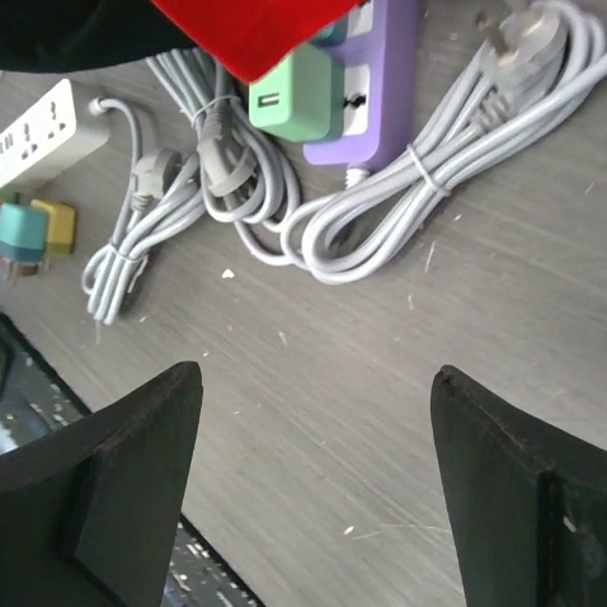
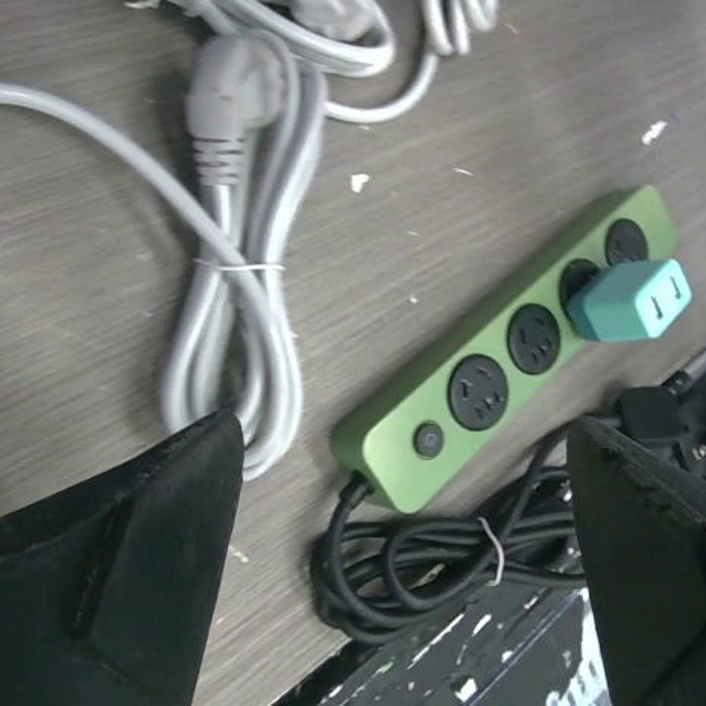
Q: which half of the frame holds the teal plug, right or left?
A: right
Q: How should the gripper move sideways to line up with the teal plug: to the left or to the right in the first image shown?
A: left
